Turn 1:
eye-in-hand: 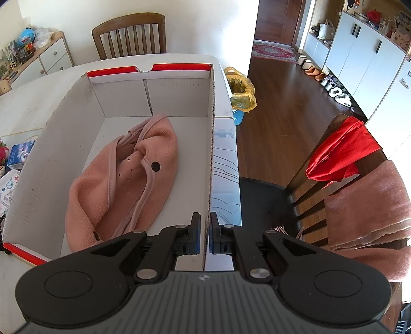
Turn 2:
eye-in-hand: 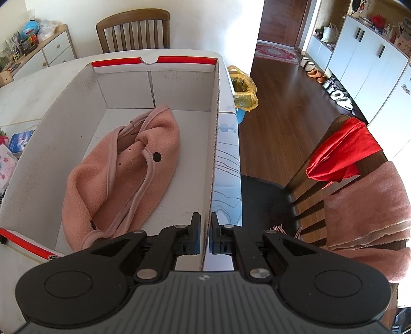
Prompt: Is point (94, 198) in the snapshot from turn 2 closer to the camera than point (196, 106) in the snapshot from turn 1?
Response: Yep

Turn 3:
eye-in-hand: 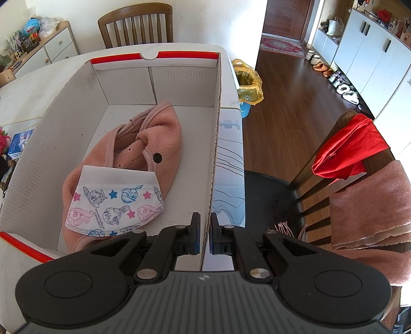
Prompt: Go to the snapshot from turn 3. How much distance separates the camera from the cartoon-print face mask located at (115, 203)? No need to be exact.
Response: 18 cm

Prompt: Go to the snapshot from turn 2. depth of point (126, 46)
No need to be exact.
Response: 92 cm

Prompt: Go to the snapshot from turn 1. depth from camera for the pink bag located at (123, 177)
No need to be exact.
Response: 21 cm

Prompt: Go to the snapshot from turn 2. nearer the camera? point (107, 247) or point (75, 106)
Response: Point (107, 247)

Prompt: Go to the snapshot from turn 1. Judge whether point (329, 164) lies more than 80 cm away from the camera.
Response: Nope

